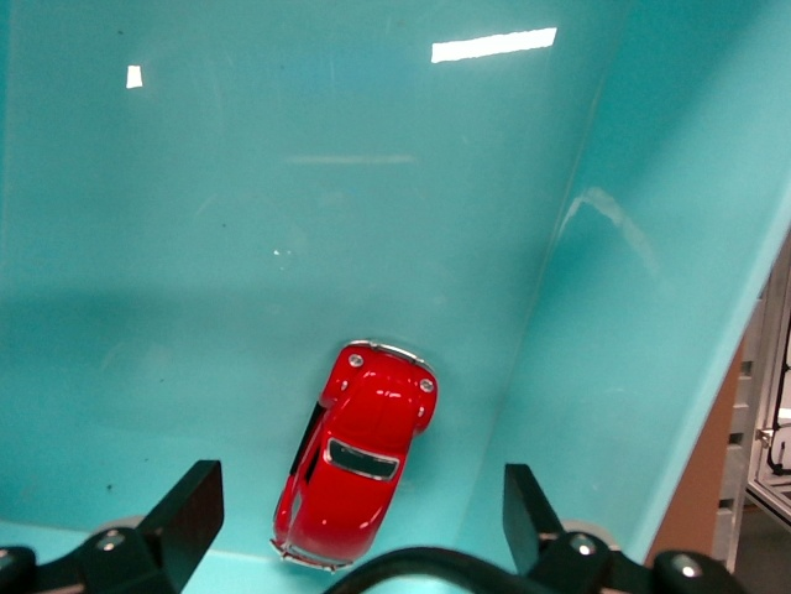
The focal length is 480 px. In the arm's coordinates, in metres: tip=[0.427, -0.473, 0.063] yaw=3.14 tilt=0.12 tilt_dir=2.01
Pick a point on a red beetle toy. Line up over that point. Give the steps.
Red beetle toy: at (359, 453)
Spot straight below the gripper: (367, 428)
Offset right in the image ≈ -0.004 m
Offset up in the image ≈ -0.010 m
Image right, in the arm's axes = (cos(yaw), sin(yaw)) = (cos(3.14), sin(3.14)) = (-1.000, 0.002)
Image up, in the arm's axes = (-sin(yaw), cos(yaw)) = (-0.002, -1.000)
Move = offset right × image right + offset up × image up = -0.004 × (-1.000, 0.002) + (-0.010) × (-0.002, -1.000) = (0.004, 0.010) m
New position = tip + move = (0.427, -0.473) + (0.004, 0.010) = (0.431, -0.463) m
Length of the move = √(0.004² + 0.010²) = 0.011 m
Already lined up (within 0.02 m)? 0.011 < 0.02, so yes
